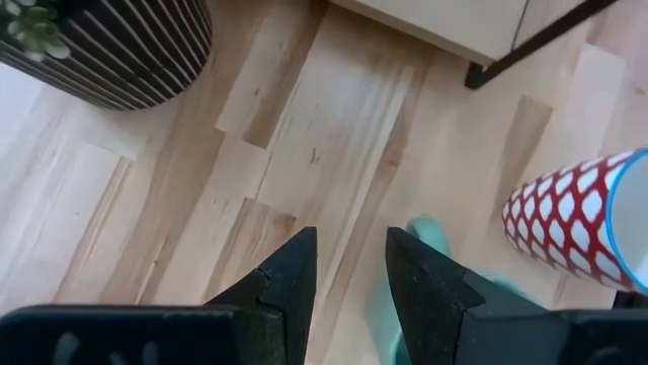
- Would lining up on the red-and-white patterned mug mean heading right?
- Yes
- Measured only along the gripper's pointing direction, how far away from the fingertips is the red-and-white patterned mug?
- 7.3 centimeters
